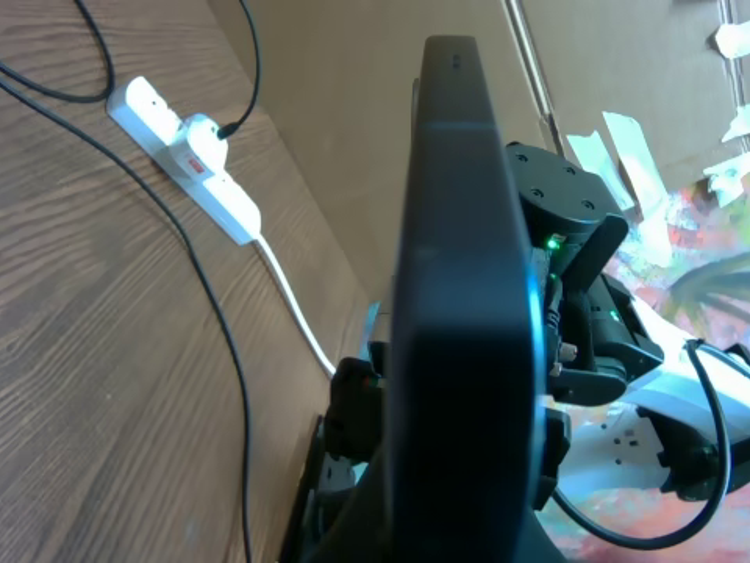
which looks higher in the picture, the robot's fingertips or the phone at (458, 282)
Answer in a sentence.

In the picture, the phone at (458, 282) appears higher than the robot's fingertips.

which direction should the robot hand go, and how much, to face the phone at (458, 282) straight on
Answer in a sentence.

Slide 5 mm right and 49 mm up.

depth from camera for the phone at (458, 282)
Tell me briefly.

Somewhere near 52 mm.

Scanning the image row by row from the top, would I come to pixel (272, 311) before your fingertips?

Yes.

